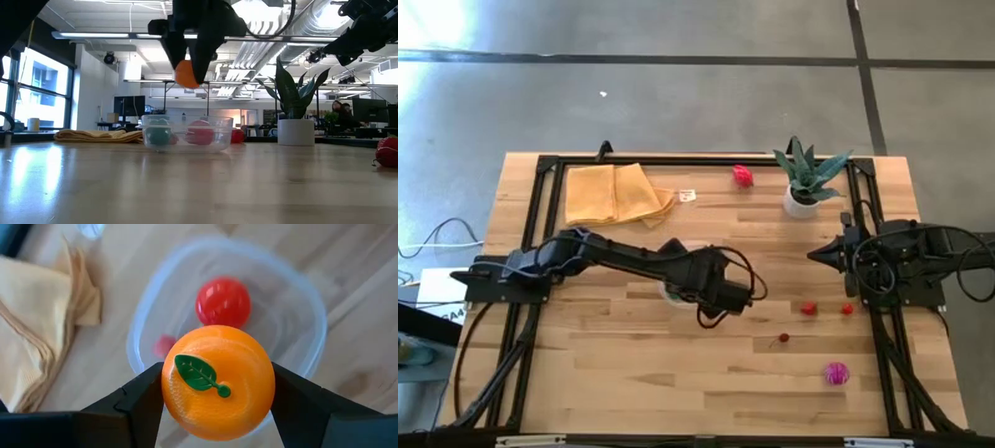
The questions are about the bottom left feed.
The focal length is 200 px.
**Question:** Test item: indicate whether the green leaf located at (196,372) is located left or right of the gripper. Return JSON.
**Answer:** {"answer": "left"}

